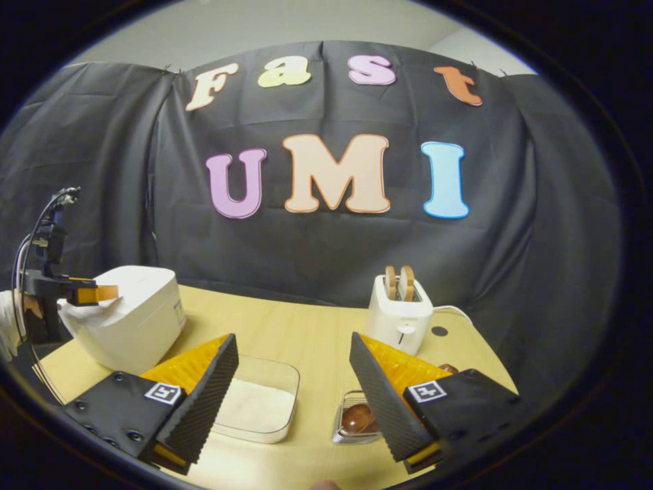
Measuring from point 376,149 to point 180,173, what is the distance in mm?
834

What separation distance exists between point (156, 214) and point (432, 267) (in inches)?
48.57

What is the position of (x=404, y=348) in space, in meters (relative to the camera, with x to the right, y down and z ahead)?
(0.189, 0.265, 0.436)

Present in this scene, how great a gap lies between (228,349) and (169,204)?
1.016 metres

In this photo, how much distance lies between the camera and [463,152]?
66.7cm

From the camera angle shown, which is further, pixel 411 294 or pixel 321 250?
pixel 321 250

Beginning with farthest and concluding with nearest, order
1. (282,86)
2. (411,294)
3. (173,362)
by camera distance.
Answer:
(282,86) > (411,294) > (173,362)

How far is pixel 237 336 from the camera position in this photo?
521 millimetres

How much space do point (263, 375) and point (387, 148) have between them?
0.859m

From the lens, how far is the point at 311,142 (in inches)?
29.27

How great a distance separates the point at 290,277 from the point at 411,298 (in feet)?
1.638

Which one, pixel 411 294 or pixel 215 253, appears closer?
pixel 411 294

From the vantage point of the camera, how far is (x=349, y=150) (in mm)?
742

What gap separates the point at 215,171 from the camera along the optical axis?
79.2cm

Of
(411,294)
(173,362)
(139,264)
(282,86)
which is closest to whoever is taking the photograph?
(173,362)

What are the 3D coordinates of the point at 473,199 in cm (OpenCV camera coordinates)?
(57.5, -19.9, 69.2)

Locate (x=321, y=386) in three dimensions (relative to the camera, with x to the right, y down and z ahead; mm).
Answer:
(1, 338, 375)

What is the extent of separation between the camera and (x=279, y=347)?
1.651ft

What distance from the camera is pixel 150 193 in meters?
0.782

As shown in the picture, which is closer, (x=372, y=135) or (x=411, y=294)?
(x=411, y=294)

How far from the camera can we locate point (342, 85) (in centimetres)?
67.9

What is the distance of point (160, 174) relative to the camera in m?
0.752

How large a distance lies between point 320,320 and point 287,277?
282 mm
